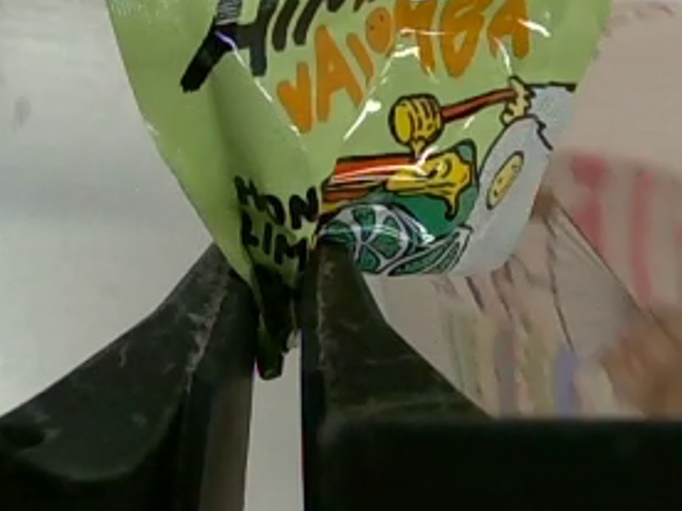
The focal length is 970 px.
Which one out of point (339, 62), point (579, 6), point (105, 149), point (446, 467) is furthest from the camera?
point (105, 149)

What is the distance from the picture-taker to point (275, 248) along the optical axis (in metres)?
0.13

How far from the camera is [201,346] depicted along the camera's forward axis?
0.332 ft

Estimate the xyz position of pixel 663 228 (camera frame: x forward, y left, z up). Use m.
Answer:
(0.227, -0.075, 0.007)

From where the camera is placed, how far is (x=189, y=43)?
0.10 m

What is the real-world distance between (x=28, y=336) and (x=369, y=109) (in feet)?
0.49

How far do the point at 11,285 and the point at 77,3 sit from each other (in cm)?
7.3

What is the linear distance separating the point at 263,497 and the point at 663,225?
15.4 cm

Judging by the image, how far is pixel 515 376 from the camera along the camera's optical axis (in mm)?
297

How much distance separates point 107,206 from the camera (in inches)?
10.07

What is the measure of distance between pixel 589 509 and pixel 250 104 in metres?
0.09

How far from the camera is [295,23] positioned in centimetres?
11.2

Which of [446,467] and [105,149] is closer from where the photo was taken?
[446,467]

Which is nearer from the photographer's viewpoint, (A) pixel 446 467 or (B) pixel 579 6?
(A) pixel 446 467

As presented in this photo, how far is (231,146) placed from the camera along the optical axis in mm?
117

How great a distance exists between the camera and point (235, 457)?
0.429 ft

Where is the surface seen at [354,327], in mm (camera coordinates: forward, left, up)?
(108, -1, -8)

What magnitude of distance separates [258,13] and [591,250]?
0.16 metres

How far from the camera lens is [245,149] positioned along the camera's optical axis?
117 mm

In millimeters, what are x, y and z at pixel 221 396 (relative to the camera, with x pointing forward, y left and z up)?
(106, 13, -15)

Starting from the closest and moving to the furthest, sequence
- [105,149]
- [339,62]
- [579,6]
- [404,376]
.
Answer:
1. [404,376]
2. [339,62]
3. [579,6]
4. [105,149]

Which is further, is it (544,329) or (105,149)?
(544,329)

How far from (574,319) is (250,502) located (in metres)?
0.12
